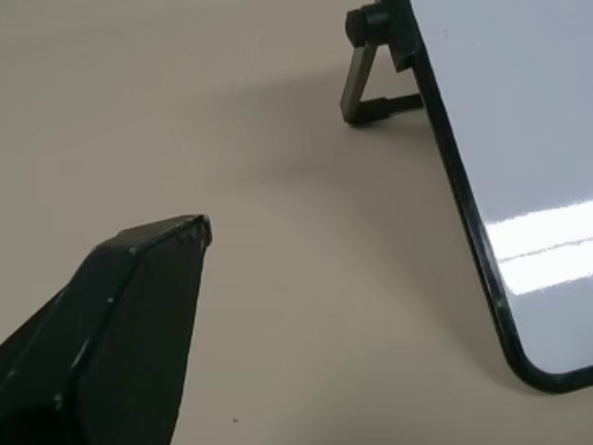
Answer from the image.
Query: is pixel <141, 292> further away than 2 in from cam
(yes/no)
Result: Yes.
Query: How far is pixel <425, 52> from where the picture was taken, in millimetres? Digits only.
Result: 200
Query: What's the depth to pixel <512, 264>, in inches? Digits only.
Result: 7.1
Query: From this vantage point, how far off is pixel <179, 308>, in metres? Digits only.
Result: 0.091
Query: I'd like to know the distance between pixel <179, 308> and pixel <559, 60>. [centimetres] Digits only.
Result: 16.1
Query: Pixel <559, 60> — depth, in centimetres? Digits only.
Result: 19.7
